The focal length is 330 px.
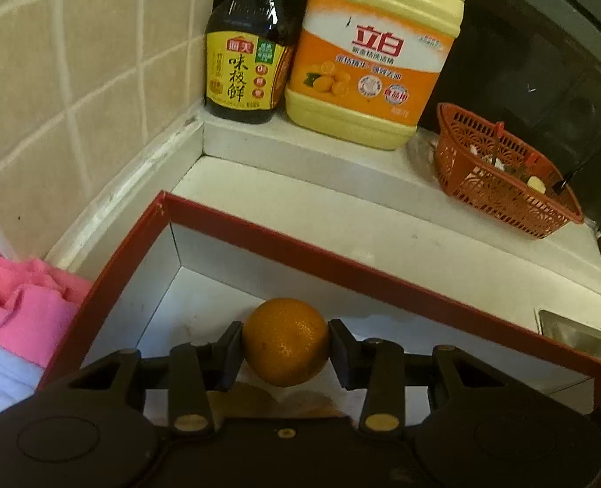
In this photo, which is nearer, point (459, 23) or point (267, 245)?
point (267, 245)

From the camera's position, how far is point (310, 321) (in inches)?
5.16

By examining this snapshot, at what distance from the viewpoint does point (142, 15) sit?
163mm

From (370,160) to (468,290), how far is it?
0.554 feet

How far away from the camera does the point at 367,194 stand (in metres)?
0.344

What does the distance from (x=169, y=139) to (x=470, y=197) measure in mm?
307

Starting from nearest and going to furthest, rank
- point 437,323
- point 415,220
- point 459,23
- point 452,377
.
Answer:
point 452,377 → point 437,323 → point 459,23 → point 415,220

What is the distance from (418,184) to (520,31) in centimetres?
22.4

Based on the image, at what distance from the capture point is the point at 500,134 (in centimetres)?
28.3

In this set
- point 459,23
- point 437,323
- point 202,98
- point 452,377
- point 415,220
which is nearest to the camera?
point 452,377

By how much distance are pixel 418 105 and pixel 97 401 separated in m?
0.337

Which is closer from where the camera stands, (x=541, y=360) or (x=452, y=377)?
(x=452, y=377)

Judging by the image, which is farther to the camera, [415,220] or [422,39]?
[415,220]

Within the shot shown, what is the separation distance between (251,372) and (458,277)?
0.794 ft

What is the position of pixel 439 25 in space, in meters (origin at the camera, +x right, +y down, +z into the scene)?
(0.126, -0.195, 0.224)

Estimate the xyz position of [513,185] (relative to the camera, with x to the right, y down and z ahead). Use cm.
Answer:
(21.4, -5.8, 27.4)

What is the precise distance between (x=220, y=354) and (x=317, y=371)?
0.150 ft

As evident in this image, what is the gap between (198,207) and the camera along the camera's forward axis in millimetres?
139

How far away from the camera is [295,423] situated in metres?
0.061

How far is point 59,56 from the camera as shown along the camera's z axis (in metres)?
0.115

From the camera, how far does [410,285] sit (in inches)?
5.46

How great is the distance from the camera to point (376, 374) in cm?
8.1

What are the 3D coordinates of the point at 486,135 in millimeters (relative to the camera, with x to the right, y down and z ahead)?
(242, -141, 358)
